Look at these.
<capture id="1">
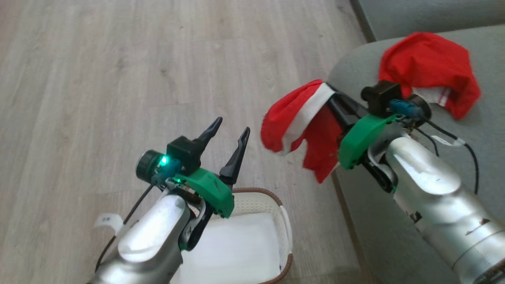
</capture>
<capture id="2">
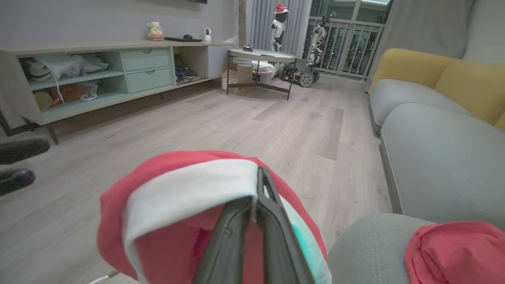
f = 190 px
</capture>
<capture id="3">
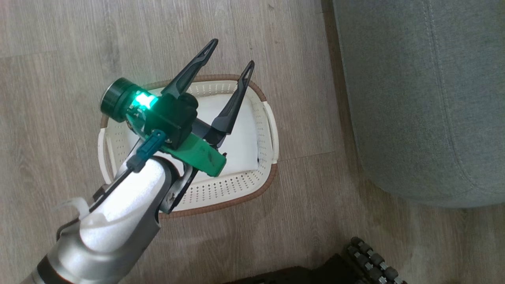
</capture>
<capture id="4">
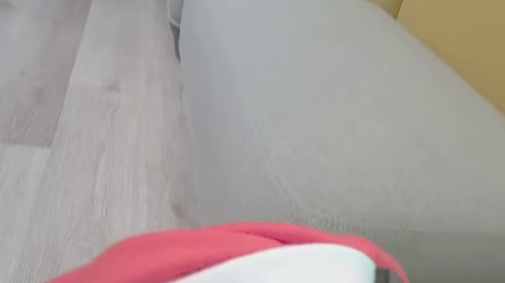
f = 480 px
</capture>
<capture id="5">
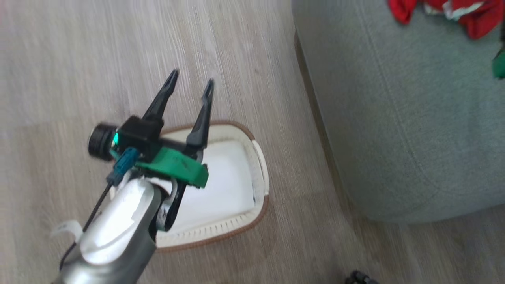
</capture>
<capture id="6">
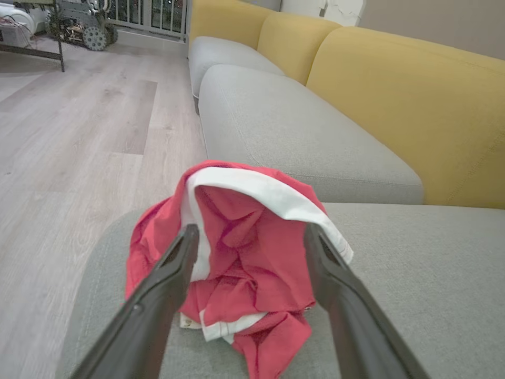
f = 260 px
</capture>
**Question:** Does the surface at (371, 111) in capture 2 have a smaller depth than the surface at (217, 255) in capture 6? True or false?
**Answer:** false

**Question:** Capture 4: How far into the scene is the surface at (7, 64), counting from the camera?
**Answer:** ~4.8 feet

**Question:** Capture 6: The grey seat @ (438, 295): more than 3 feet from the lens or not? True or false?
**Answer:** false

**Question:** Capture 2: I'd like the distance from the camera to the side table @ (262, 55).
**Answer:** ~6.8 feet

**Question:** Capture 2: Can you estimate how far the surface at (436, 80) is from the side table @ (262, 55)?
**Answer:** ~6.7 feet

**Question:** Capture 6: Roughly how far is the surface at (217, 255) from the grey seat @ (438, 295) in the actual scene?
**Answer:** ~1.1 feet

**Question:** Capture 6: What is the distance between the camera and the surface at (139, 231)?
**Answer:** ~1.0 feet

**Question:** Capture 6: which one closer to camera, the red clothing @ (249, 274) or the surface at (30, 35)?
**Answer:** the red clothing @ (249, 274)

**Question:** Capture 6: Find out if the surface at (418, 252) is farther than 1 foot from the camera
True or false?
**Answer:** true

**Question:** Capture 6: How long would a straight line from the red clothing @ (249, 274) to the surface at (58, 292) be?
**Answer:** ~2.0 feet

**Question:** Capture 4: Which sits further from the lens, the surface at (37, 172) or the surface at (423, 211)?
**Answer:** the surface at (37, 172)

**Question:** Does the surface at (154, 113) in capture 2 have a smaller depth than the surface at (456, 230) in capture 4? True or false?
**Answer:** false

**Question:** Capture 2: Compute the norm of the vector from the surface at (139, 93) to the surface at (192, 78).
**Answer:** ~2.3 feet

